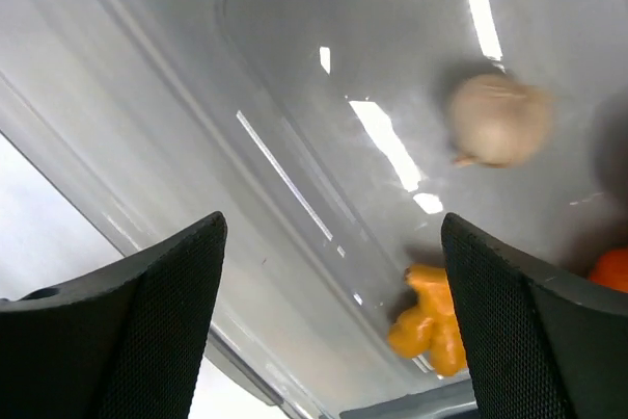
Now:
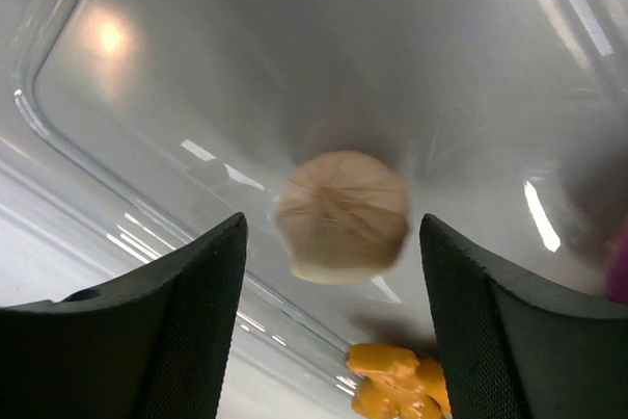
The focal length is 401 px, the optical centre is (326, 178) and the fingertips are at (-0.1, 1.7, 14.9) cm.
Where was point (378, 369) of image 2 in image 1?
[434, 281]
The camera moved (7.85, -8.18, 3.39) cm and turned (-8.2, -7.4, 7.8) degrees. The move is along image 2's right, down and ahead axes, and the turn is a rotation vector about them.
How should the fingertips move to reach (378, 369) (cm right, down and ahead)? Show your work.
Match in image 1: (434, 281)
Lens distortion: small
Corrected for the turn = (434, 281) rotated by (8.2, 7.4, -7.8) degrees = (498, 206)
Shift in y = 206 - 369 = -163 px
Pixels from centre = 206 - 178 = 28 px
Depth = (focal length * move down - pixels from centre * move ahead) / shift = (401 * (-8.18) - 28 * 3.39) / (-163) = (-3280.18 - 94.92) / (-163) = -3375.1 / (-163) = 20.7 cm
Right of the camera ≈ 2.8 cm
Down from the camera ≈ 10.1 cm
From the fingertips = (right, down, depth) - fingertips = (2.8, 10.1, 20.7) - (-0.1, 1.7, 14.9) = (2.9, 8.4, 5.8) cm
Is that point where the fingertips would close? no
